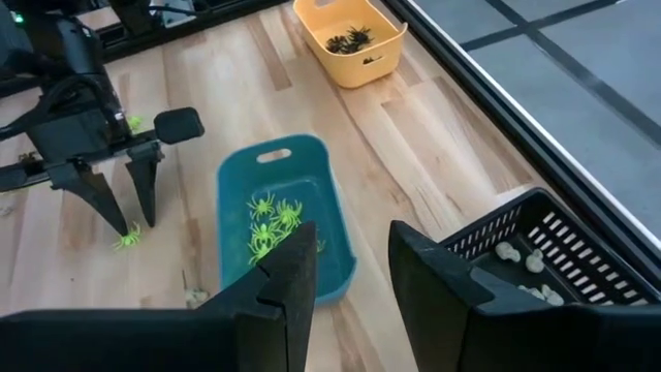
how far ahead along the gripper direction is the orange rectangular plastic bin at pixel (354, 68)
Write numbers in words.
thirty-two centimetres

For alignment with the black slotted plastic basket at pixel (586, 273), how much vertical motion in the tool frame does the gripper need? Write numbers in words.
ten centimetres down

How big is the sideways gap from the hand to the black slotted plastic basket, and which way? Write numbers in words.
eighteen centimetres right

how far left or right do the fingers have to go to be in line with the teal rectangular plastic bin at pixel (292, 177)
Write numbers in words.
five centimetres left

